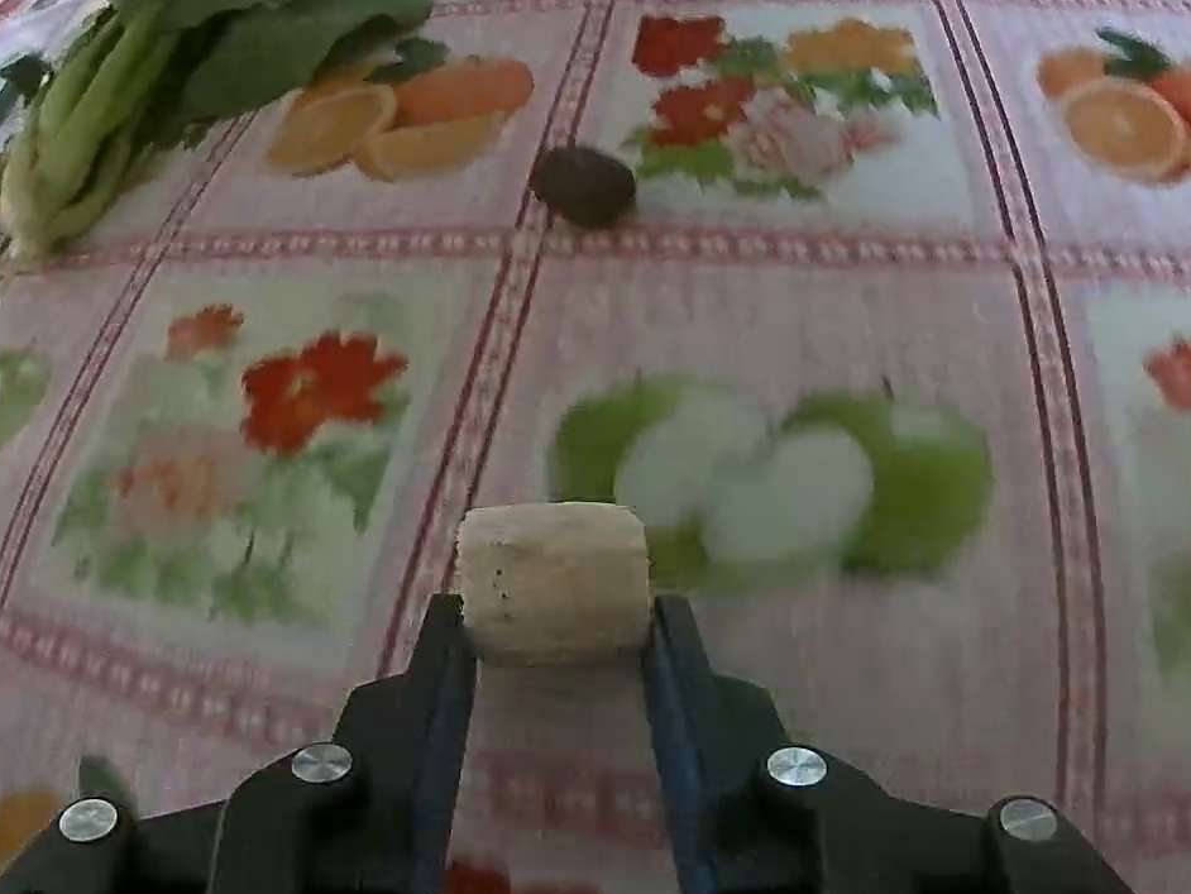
Suppose the image is cut down the middle and the two halves trade places. Would the greens then sit in the right-hand half?
Yes
If the greens is tapped gently on its left side as the camera sees it, so it shifts a bit, are the dark fruit at (582, 186) and the greens closer together or further apart afterwards?
Closer together
A gripper starting at the camera moves straight at a fixed speed. Which of the pale cylindrical chunk or the dark fruit at (582, 186) takes less time to reach?
The pale cylindrical chunk
